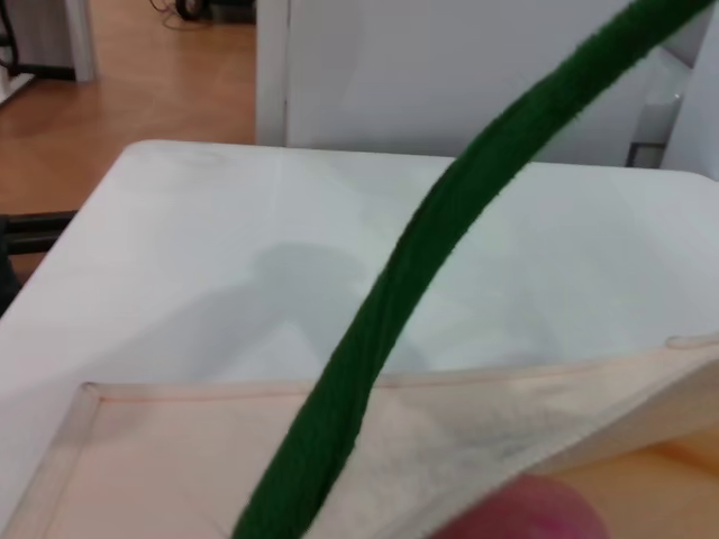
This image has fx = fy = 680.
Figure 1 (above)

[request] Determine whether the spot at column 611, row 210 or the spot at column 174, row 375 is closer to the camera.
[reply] spot at column 174, row 375
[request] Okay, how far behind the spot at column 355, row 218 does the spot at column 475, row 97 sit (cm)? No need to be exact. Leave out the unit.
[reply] 14
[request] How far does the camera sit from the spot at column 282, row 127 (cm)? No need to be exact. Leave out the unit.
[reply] 72
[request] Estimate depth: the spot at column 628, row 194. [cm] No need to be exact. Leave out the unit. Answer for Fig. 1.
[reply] 65
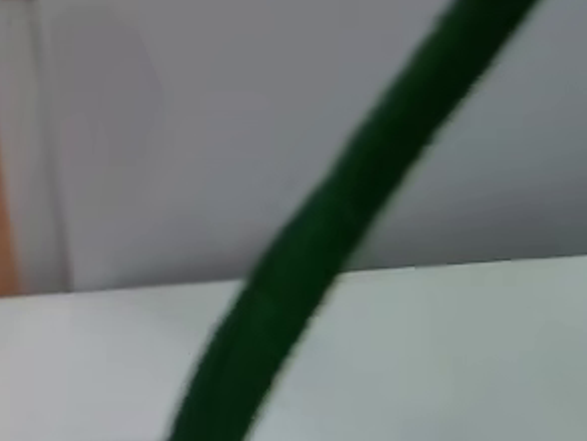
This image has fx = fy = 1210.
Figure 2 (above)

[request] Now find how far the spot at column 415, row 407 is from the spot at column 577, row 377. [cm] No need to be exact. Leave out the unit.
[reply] 9
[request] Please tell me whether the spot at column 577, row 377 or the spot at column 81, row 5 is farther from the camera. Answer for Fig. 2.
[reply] spot at column 81, row 5
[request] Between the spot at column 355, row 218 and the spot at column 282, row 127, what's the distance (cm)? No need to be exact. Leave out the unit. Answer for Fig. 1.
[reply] 21
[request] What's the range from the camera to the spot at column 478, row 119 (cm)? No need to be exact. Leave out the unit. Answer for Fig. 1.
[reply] 71
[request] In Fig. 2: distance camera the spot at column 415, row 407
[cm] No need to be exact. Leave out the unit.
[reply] 59
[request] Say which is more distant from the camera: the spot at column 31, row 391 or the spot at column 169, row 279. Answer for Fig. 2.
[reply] spot at column 169, row 279
